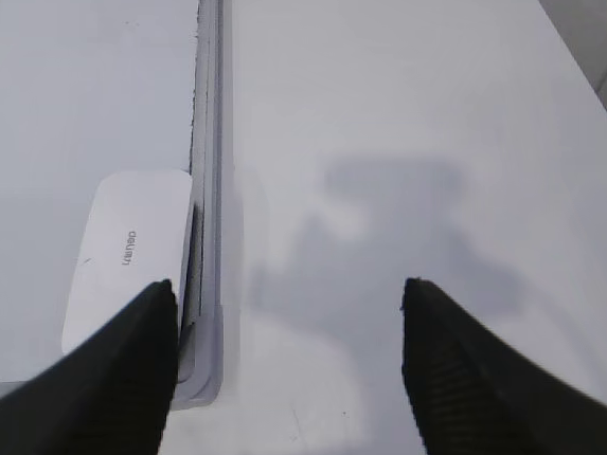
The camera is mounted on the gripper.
Q1. From the camera's point of view, is pixel 548,379 or pixel 311,326 farther away?
A1. pixel 311,326

Q2. Which is closest to the camera between pixel 382,107 and pixel 77,231?
A2. pixel 77,231

Q3. Work out how far pixel 311,326 is from pixel 369,91. In cm, please. Just the number.
A3. 21.3

